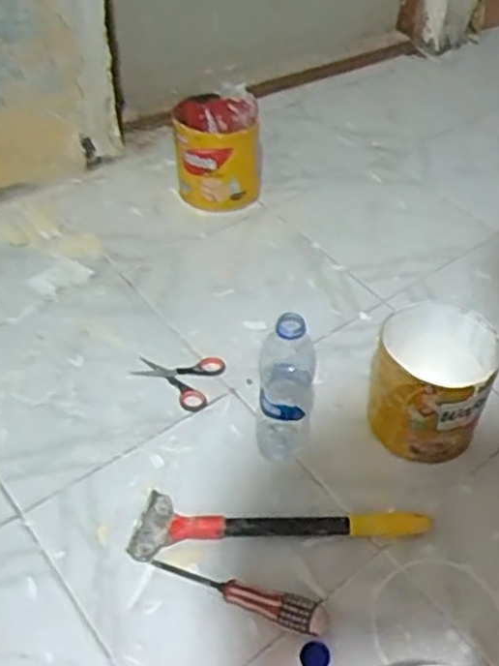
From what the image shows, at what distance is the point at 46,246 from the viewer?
127.1 centimetres

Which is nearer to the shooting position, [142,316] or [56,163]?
[142,316]

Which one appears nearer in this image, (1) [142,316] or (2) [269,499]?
(2) [269,499]

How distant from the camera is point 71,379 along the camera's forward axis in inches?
42.05

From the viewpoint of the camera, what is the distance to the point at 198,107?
1327mm

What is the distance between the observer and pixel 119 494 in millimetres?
930

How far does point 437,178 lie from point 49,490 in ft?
3.20

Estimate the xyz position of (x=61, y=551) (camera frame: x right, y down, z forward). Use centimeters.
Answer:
(-21.1, 24.8, 88.8)

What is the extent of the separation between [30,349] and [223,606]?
1.607 ft

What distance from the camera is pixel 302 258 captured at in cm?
124.7

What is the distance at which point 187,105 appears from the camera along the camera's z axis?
1331 mm

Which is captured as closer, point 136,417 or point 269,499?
point 269,499

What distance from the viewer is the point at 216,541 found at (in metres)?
0.87

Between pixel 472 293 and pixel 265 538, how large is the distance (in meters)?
0.54

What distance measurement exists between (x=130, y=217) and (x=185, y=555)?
671 millimetres

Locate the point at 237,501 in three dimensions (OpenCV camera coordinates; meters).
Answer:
(-0.012, 0.206, 0.919)

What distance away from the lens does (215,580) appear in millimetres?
844

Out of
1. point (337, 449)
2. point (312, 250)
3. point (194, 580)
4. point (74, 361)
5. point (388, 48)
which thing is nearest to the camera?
point (194, 580)

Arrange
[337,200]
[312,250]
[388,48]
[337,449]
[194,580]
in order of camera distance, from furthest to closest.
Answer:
[388,48]
[337,200]
[312,250]
[337,449]
[194,580]

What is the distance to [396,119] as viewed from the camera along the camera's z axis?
1.63 m

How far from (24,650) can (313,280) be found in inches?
25.78

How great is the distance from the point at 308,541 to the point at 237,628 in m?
0.12

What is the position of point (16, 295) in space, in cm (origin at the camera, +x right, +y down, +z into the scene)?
(-35.7, -6.1, 118.9)
